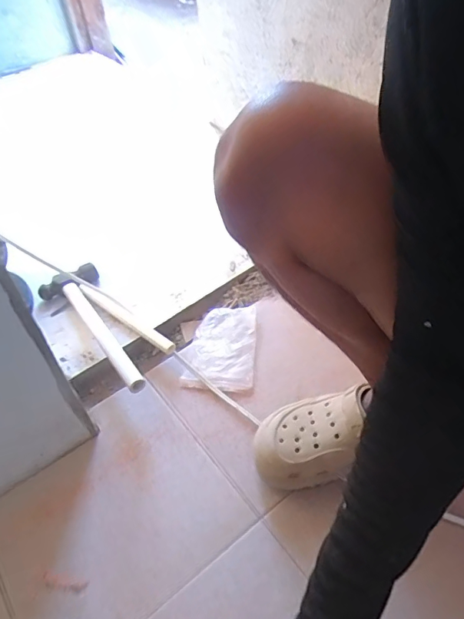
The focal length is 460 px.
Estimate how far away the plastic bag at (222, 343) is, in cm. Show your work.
Edges: (223, 307), (223, 391)
Physical size across the view ≈ 14.5 cm
Size in the image = 391 − 307 = 84 px
Depth = focal length × physical size / size in the image = 460 × 14.5 / 84 = 79.4 cm
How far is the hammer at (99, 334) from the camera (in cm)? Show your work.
Edges: (41, 285), (141, 389)
Physical size across the view ≈ 24.9 cm
Size in the image = √((141 − 41)² + (389 − 285)²) = 144 px
Depth = focal length × physical size / size in the image = 460 × 24.9 / 144 = 79.5 cm
